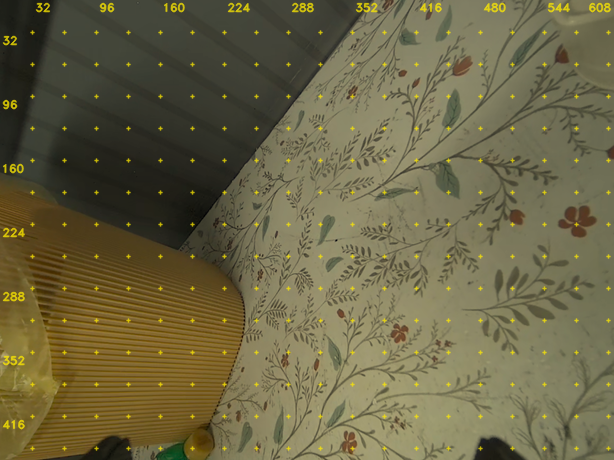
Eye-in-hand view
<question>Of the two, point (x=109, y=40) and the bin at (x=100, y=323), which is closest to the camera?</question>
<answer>The bin at (x=100, y=323)</answer>
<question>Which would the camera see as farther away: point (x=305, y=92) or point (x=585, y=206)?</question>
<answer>Point (x=305, y=92)</answer>
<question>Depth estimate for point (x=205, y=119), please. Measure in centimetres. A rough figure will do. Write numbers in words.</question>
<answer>Fifty-two centimetres</answer>
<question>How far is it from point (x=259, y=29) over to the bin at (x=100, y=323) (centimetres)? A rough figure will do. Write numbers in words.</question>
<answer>Thirty-six centimetres</answer>
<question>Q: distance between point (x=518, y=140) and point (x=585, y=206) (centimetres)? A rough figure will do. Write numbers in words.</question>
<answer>Six centimetres</answer>
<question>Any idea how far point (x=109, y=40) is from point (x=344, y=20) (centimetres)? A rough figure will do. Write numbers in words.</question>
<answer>Twenty-eight centimetres</answer>
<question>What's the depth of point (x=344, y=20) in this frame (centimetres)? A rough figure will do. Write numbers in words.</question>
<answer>Forty-six centimetres</answer>
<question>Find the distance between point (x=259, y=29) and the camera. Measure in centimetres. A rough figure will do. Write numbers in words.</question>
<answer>Forty-five centimetres</answer>
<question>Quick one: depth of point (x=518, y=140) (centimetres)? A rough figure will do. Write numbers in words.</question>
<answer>Twenty-four centimetres</answer>
